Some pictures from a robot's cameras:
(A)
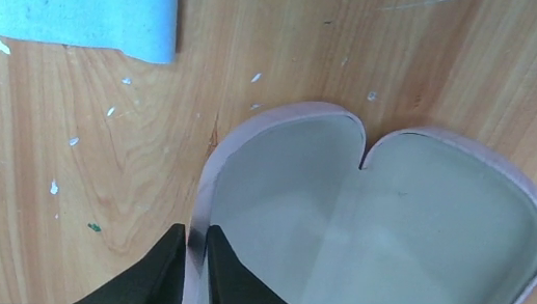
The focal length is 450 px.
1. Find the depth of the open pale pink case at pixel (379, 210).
About 18.3 cm from the camera.
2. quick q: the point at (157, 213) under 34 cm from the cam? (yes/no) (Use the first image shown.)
Yes
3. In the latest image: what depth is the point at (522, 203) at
That's 17.4 cm.
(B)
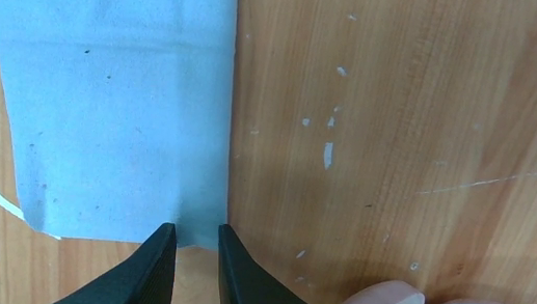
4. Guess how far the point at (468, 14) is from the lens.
Approximately 13.1 cm.
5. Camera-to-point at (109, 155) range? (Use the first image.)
It's 16.9 cm away.
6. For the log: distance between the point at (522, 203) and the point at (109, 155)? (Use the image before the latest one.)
It comes to 15.6 cm.
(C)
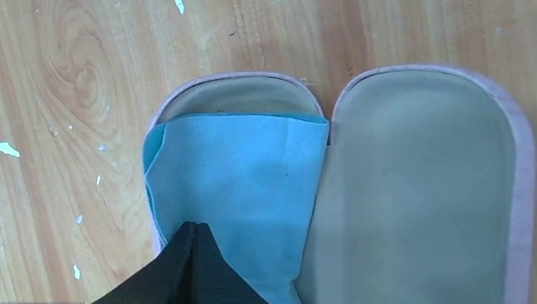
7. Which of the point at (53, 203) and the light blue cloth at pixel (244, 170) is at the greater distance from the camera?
The point at (53, 203) is the farther one.
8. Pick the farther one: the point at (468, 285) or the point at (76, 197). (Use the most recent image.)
The point at (76, 197) sits farther back.
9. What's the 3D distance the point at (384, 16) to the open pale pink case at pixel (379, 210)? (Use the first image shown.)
Just about 7.6 cm.
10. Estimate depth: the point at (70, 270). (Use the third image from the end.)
Its depth is about 20.2 cm.
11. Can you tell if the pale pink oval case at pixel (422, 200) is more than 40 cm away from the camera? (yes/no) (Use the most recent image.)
No
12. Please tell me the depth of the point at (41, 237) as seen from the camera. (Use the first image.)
The point at (41, 237) sits about 19.1 cm away.
